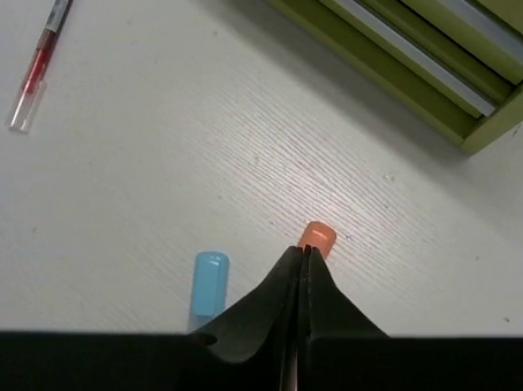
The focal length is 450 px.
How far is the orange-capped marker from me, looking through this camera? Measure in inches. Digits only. 13.1
